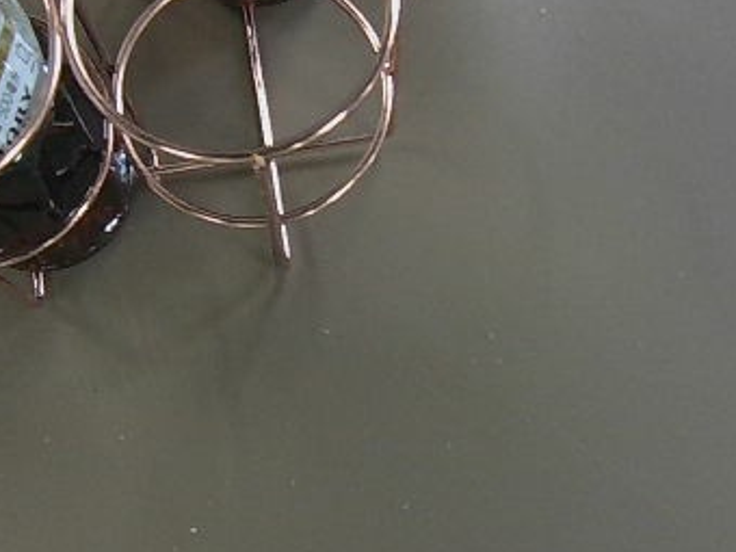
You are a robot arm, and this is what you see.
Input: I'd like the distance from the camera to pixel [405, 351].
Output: 358 millimeters
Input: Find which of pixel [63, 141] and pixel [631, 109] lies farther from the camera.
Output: pixel [631, 109]
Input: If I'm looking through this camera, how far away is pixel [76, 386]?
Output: 353 millimeters
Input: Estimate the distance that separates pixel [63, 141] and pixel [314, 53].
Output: 127 millimeters
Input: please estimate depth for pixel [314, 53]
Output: 383 millimeters
